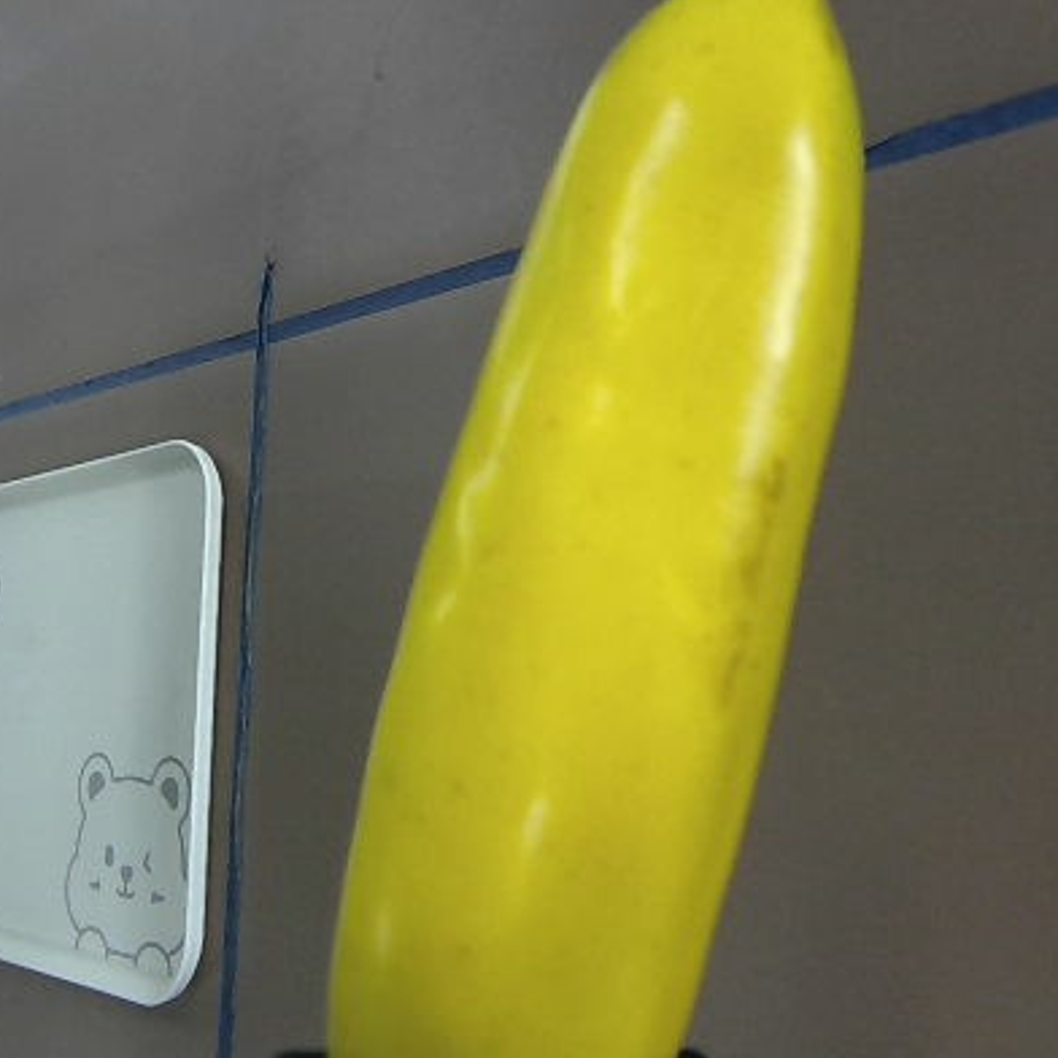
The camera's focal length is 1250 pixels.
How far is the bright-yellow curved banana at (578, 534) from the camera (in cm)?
12.0
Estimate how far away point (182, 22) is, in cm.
71.7
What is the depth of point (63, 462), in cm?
73.6
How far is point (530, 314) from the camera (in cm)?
13.0
